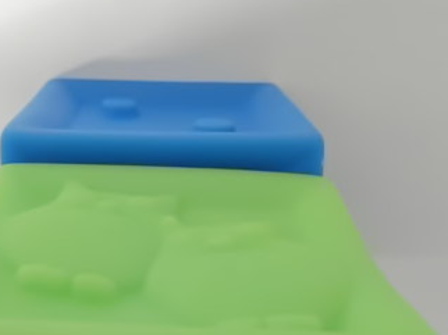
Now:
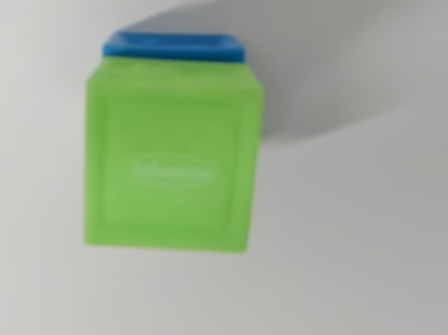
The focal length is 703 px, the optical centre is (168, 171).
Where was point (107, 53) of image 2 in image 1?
[10, 158]
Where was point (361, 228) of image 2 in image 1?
out of view
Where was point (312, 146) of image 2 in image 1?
[419, 284]
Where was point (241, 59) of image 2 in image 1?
[313, 163]
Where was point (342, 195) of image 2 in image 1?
out of view
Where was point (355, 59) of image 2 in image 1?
out of view
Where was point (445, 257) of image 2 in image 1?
out of view
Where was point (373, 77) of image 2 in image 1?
out of view
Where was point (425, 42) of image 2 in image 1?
out of view
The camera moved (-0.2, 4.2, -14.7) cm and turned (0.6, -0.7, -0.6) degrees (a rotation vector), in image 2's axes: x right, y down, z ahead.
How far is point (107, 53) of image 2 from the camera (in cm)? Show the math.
Same point in image 1: (10, 158)
Lens distortion: small
Corrected for the turn = (10, 158) rotated by (-0.6, 0.7, 0.6) degrees = (19, 164)
Parallax in y = 164 − 53 = 111 px
Pixels from centre = 164 − 171 = -7 px
Depth = (focal length × move down − pixels from centre × move ahead) / parallax = (703 × 4.2 − (-7) × (-14.7)) / 111 = (2952.6 − 102.9) / 111 = 2849.7 / 111 = 25.7 cm
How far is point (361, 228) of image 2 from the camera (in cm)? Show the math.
Same point in image 1: out of view, so can't triangulate
Depth by eye ≈ 33.3 cm
